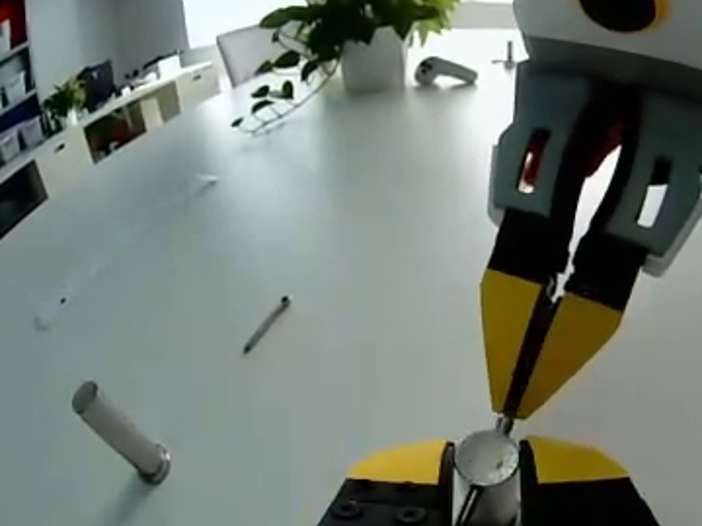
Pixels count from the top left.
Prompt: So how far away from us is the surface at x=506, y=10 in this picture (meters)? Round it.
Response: Roughly 1.86 m from the viewpoint.

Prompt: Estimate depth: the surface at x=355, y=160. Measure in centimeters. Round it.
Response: About 48 cm.

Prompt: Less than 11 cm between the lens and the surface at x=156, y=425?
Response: no

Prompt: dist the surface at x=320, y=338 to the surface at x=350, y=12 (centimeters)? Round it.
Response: About 63 cm apart.

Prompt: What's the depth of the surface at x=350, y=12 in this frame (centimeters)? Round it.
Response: Roughly 65 cm.

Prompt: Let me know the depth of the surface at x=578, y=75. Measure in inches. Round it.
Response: Roughly 5 in from the viewpoint.

